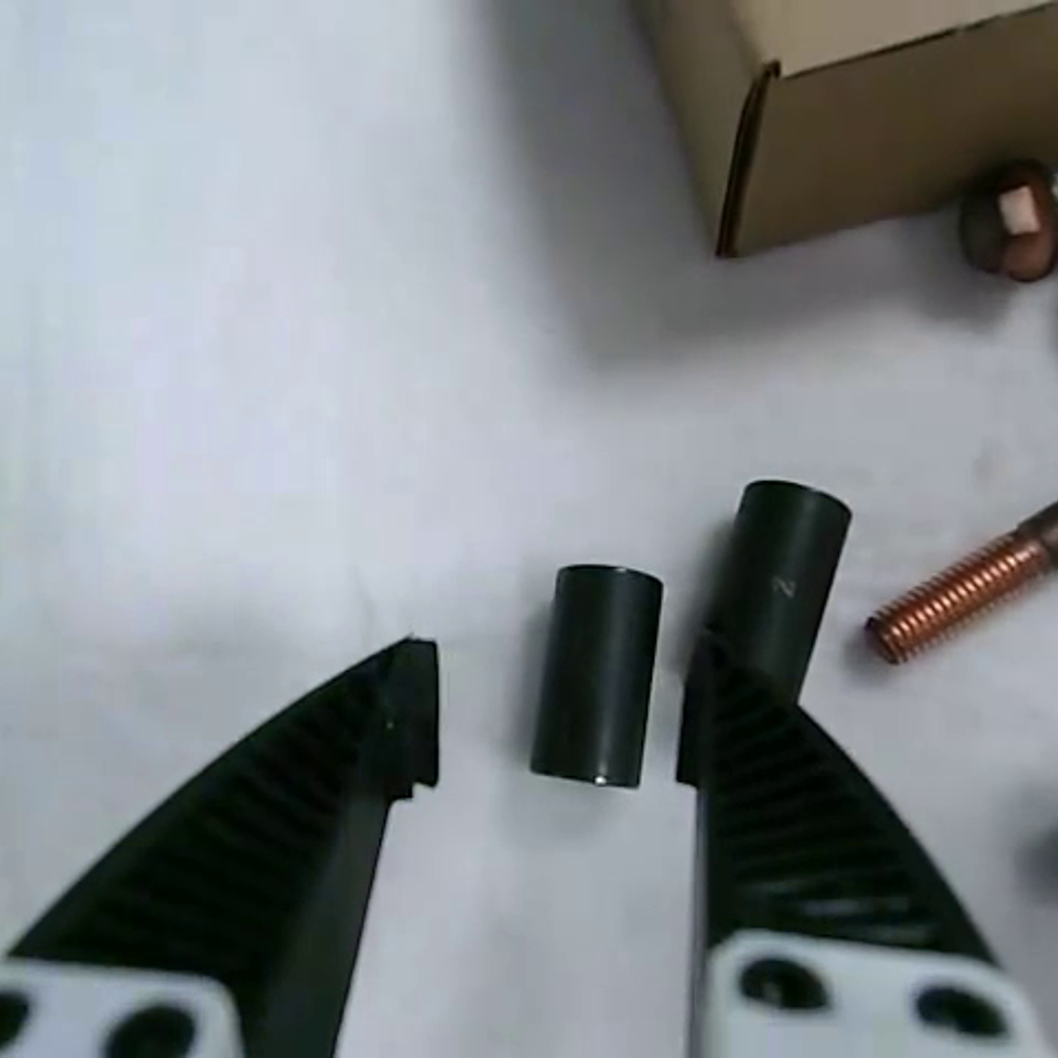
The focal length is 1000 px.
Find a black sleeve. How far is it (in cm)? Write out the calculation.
Pixel: (598, 673)
Opposite edges: (584, 781), (612, 567)
Span in the image = √((612 - 584)² + (781 - 567)²) = 216 px
Real span ≈ 3.3 cm
Depth = focal length · real span / span in the image = 1000 · 3.3 / 216 = 15.3 cm
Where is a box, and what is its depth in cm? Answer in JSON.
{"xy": [882, 111], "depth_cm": 15.1}
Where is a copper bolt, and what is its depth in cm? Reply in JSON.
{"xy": [1037, 554], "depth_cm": 15.7}
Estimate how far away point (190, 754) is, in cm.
17.3
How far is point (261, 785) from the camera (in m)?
0.101
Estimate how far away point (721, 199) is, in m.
0.168
